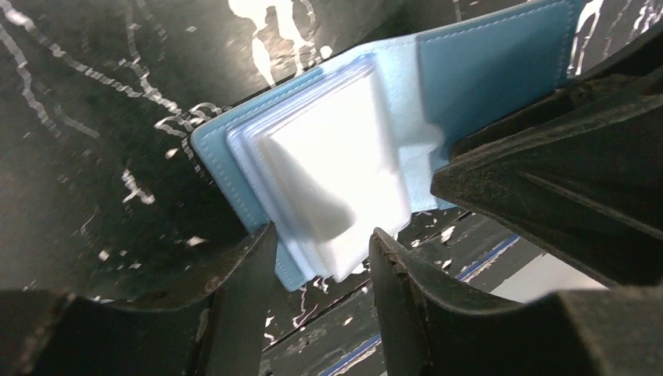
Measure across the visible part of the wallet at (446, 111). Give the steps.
Real span ≈ 15.2 cm
Edge pixels: (240, 219), (571, 47)
Apparent span = √((571 - 240)² + (219 - 47)²) = 373 px
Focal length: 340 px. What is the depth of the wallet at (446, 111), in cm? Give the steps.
Depth = focal length · real span / apparent span = 340 · 15.2 / 373 = 13.9 cm
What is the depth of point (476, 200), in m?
0.138
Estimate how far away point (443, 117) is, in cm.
15.5
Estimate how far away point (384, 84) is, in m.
0.145
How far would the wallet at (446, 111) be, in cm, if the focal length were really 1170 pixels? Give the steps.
Depth = focal length · real span / apparent span = 1170 · 15.2 / 373 = 47.7 cm
